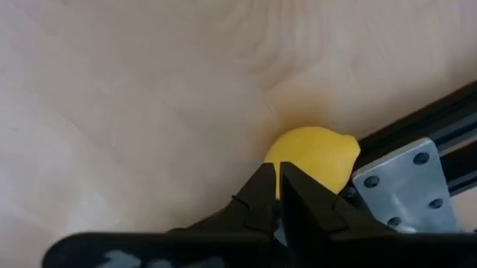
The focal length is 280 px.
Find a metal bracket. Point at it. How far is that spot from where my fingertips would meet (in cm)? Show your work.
Where the fingertips would meet: pixel (276, 174), depth ≈ 10.9 cm
Metal bracket: pixel (399, 183), depth ≈ 17.4 cm
Forward = object depth - fingertip depth = 17.4 - 10.9 = 6.5 cm
Right of the fingertips ≈ 8.3 cm
Down from the fingertips ≈ 1.7 cm
Total distance = √(forward² + right² + down²) = √(6.5² + 8.3² + 1.7²) = 10.7 cm
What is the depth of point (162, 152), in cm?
17.4
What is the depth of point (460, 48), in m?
0.155
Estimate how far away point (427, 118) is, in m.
0.168
